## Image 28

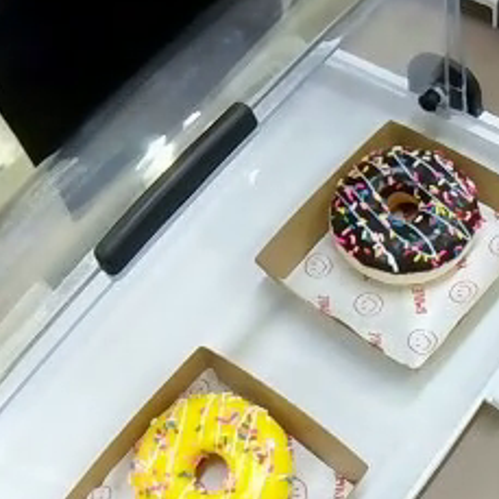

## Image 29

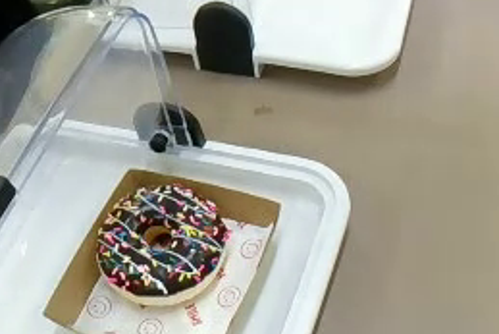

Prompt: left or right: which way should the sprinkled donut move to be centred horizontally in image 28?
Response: Left

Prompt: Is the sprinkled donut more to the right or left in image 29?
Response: Left

